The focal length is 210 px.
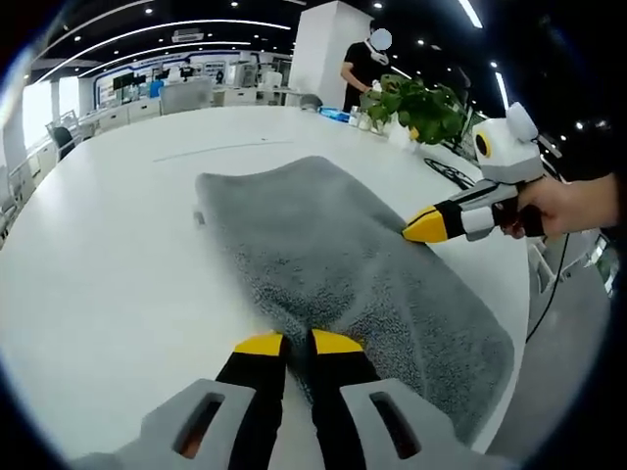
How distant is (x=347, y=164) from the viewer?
0.377 m

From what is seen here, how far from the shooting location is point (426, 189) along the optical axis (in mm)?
379

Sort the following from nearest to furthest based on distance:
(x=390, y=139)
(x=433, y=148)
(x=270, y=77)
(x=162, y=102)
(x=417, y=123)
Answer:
(x=417, y=123), (x=390, y=139), (x=433, y=148), (x=162, y=102), (x=270, y=77)

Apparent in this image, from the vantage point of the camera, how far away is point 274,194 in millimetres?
206

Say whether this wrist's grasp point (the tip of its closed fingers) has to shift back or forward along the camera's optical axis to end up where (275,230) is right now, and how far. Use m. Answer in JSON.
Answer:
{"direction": "forward", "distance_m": 0.042}

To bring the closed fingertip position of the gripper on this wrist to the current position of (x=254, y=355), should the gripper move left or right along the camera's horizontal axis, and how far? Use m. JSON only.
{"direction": "left", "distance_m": 0.020}

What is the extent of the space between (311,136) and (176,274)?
467 millimetres

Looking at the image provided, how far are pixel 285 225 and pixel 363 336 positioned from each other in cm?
10.7

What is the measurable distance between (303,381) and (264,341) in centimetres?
3.3

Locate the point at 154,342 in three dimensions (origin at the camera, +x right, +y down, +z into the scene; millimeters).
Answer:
(-101, 70, 99)

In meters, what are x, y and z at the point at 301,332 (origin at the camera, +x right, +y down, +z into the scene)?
(-0.002, 0.053, 0.108)

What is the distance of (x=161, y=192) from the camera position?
0.220m

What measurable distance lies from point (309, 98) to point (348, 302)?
1027 millimetres

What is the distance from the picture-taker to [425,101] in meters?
0.476

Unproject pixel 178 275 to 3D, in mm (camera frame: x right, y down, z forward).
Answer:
(-101, 30, 143)

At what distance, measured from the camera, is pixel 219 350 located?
11.0 cm

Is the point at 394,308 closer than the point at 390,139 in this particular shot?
Yes

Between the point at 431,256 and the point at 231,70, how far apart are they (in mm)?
4003

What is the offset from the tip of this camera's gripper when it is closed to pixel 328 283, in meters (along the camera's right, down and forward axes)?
(0.018, -0.020, 0.012)

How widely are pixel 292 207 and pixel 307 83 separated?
138.08 inches

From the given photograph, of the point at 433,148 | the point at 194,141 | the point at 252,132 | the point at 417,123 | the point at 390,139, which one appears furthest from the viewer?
the point at 433,148

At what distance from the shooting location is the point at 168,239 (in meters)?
0.167

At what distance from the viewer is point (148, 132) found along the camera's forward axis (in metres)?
0.431

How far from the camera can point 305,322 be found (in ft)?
0.378

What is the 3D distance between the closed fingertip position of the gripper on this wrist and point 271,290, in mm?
26

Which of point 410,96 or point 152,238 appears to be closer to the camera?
point 152,238

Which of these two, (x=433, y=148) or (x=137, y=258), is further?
(x=433, y=148)
